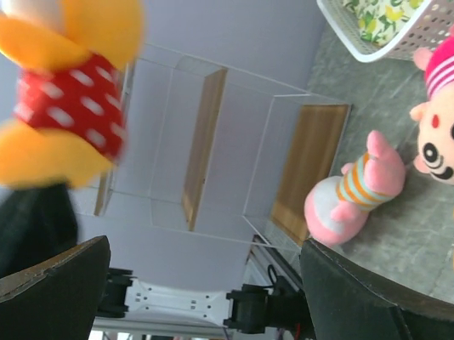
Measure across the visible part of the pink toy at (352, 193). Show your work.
Physical span ~ 17.0 cm
Edges: (311, 234), (396, 152)
Span in pixels = sqrt((396 - 311)**2 + (234 - 152)**2) = 118 px
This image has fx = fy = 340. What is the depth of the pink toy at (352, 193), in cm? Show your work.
Distance from the camera = focal length * physical span / span in pixels = 340 * 17.0 / 118 = 49.0 cm
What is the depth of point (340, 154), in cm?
62.7
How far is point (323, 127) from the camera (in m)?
0.677
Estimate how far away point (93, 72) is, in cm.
21.5
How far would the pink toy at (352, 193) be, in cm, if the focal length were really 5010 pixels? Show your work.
Distance from the camera = focal length * physical span / span in pixels = 5010 * 17.0 / 118 = 721.8 cm
